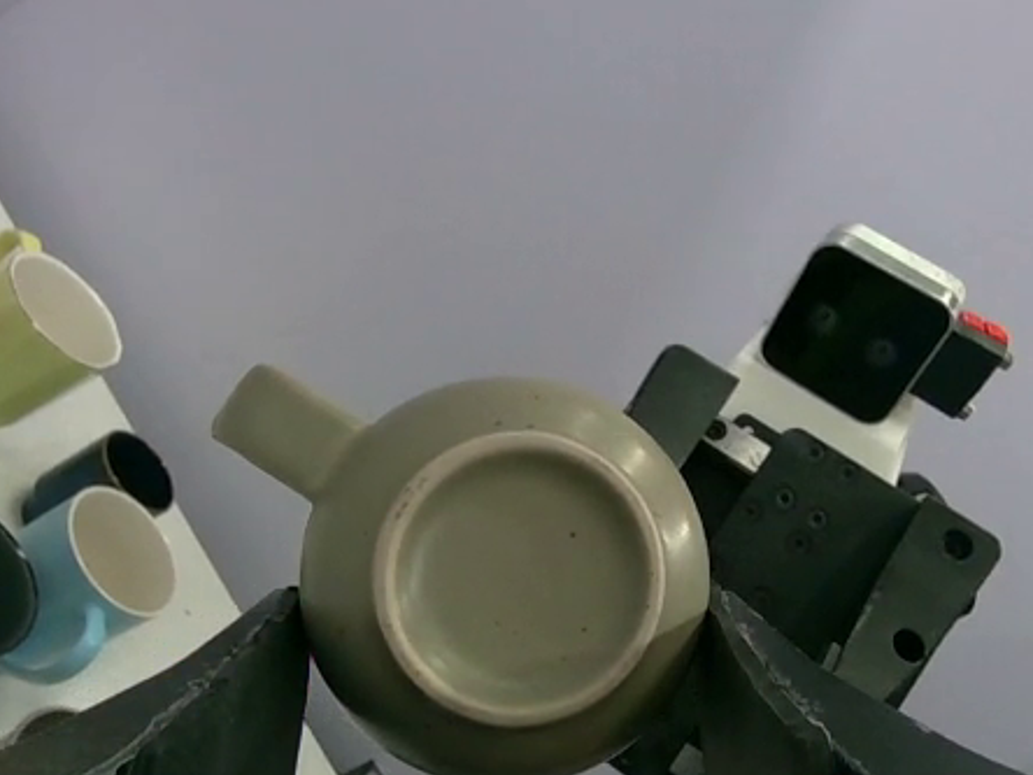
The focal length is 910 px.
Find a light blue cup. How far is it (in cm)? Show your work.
Location: (98, 550)
Opposite edges: (29, 524), (112, 636)
Size in the image = √((112 - 29)² + (636 - 524)²) = 139 px
Physical size ≈ 7.6 cm
Depth = focal length × physical size / size in the image = 910 × 7.6 / 139 = 49.8 cm
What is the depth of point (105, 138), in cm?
78.6
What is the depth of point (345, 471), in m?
0.128
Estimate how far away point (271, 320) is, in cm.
79.5
